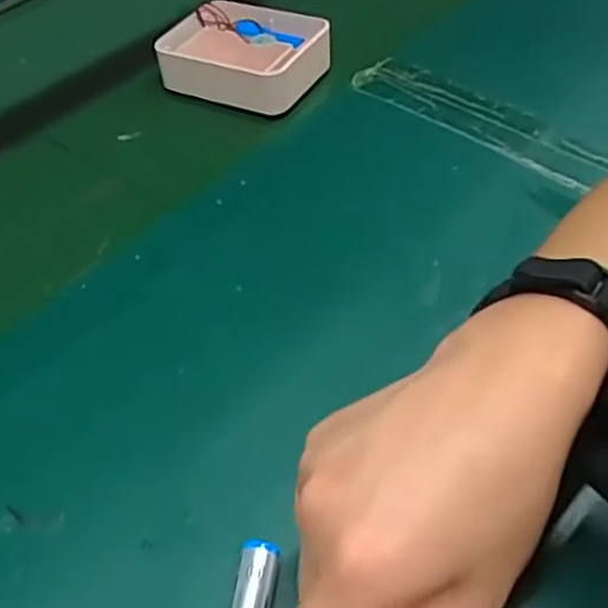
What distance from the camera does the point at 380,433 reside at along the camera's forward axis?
0.262 meters

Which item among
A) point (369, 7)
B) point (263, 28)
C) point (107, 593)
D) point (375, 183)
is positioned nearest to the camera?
point (107, 593)

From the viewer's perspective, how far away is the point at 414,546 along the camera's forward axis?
0.784 ft

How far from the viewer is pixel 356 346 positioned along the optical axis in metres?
0.433

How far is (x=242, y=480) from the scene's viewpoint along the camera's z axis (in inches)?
14.96

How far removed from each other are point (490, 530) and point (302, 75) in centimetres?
45.2

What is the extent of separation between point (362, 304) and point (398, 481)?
0.214 m

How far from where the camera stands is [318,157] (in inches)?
21.12

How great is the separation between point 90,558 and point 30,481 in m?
0.055

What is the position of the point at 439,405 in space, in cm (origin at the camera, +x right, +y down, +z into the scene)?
(4.7, 3.5, 26.4)

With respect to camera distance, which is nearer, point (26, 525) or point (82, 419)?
point (26, 525)

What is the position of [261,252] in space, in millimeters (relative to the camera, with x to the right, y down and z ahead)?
(-29, -35, 480)

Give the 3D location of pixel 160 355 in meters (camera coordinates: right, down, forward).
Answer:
(-0.084, 0.030, 0.426)

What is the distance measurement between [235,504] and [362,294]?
0.155 meters

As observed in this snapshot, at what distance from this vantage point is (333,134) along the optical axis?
1.813 ft

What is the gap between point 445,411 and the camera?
26.2 cm

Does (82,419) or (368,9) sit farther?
(368,9)

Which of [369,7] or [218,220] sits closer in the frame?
[218,220]

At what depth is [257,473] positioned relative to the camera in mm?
382

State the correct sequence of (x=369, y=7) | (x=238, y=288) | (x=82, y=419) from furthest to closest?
(x=369, y=7) > (x=238, y=288) > (x=82, y=419)

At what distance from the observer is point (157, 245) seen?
1.588 feet

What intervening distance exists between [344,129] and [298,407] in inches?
9.63
